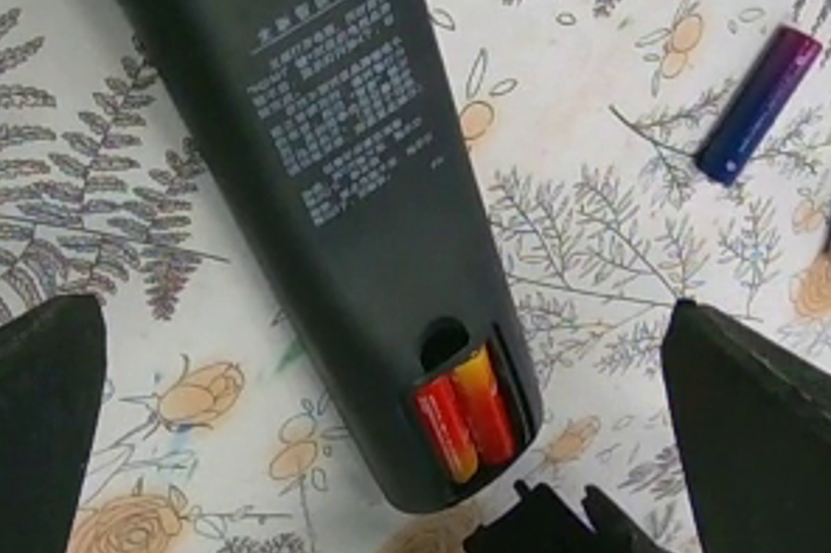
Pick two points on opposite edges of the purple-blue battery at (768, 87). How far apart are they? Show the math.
Real size ≈ 4.1 cm
Edges: (711, 175), (803, 34)
Size in pixels = sqrt((803 - 711)^2 + (175 - 34)^2) = 168 px
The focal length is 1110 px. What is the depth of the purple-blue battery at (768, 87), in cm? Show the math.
Distance from the camera = focal length * real size / size in pixels = 1110 * 4.1 / 168 = 27.1 cm
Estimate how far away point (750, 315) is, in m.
0.351
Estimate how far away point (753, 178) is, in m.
0.307
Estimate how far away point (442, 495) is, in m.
0.262
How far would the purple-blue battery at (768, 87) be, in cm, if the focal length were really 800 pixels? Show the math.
Distance from the camera = focal length * real size / size in pixels = 800 * 4.1 / 168 = 19.5 cm
